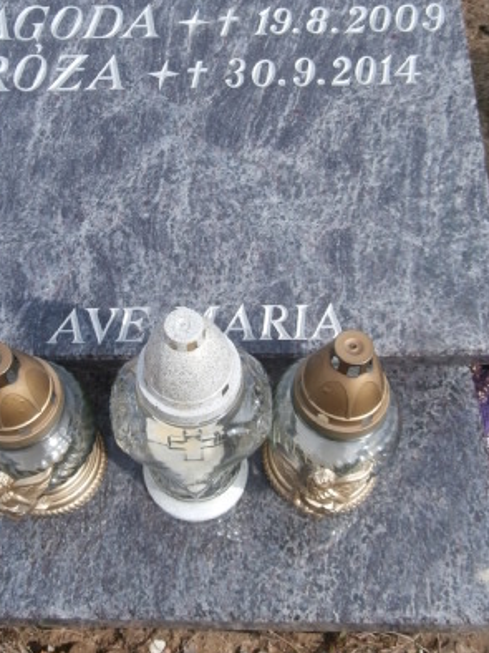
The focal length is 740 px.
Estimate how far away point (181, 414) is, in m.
0.510
